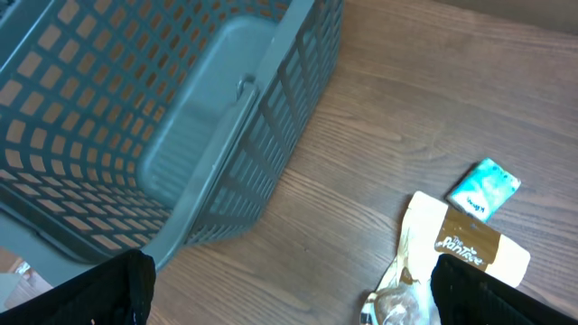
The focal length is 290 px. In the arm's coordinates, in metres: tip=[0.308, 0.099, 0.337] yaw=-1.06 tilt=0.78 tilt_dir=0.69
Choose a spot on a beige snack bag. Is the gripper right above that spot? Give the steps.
Beige snack bag: pixel (440, 231)
Spot straight below the gripper: (328, 259)
Error right in the image ≈ 0.139 m
Error up in the image ≈ 0.033 m
Image right, in the arm's axes = (cos(yaw), sin(yaw)) = (cos(-1.06), sin(-1.06)) = (0.489, -0.872)
Image up, in the arm's axes = (-sin(yaw), cos(yaw)) = (0.872, 0.489)
Move = error right × image right + error up × image up = 0.139 × (0.489, -0.872) + 0.033 × (0.872, 0.489) = (0.097, -0.105) m
Target = tip + move = (0.308, 0.099) + (0.097, -0.105) = (0.405, -0.006) m
Length of the move = √(0.097² + (-0.105)²) = 0.143 m
Lined up (within 0.02 m)? 0.143 ≥ 0.02, so no
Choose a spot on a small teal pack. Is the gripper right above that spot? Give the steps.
Small teal pack: pixel (489, 185)
Spot straight below the gripper: (328, 259)
Error right in the image ≈ 0.210 m
Error up in the image ≈ 0.093 m
Image right, in the arm's axes = (cos(yaw), sin(yaw)) = (cos(-1.06), sin(-1.06)) = (0.489, -0.872)
Image up, in the arm's axes = (-sin(yaw), cos(yaw)) = (0.872, 0.489)
Move = error right × image right + error up × image up = 0.210 × (0.489, -0.872) + 0.093 × (0.872, 0.489) = (0.184, -0.138) m
Target = tip + move = (0.308, 0.099) + (0.184, -0.138) = (0.492, -0.039) m
Length of the move = √(0.184² + (-0.138)²) = 0.230 m
Lined up (within 0.02 m)? 0.230 ≥ 0.02, so no
